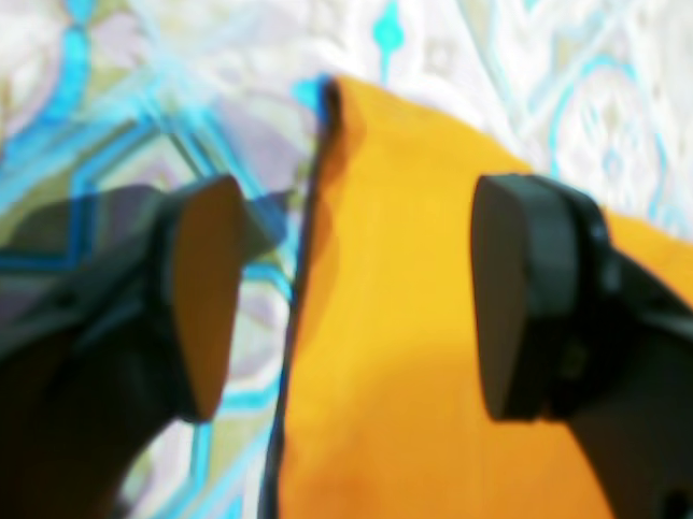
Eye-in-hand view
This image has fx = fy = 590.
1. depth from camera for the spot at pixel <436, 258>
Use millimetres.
Close to 183 mm.
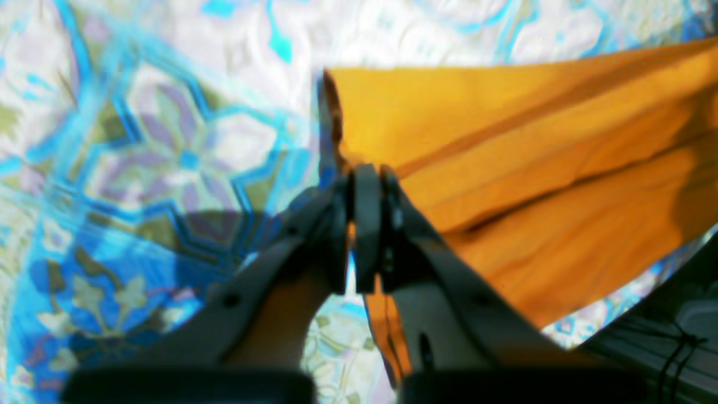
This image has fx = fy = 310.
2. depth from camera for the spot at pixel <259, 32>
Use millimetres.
Close to 152 mm.
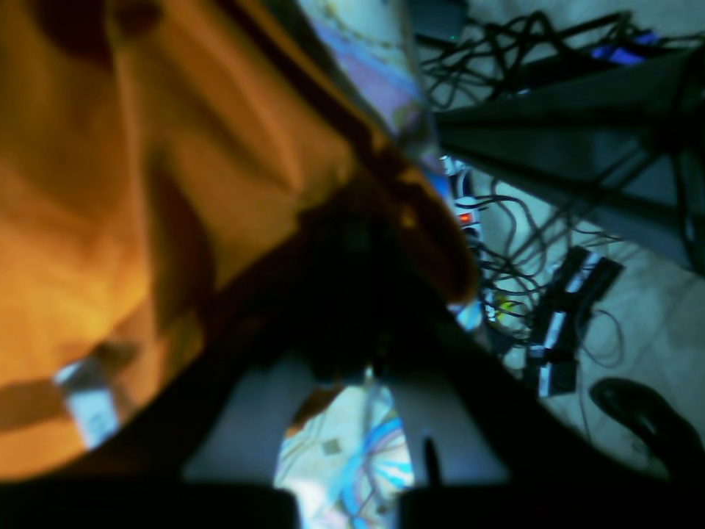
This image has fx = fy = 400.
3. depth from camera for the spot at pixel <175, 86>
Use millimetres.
Close to 113 mm.
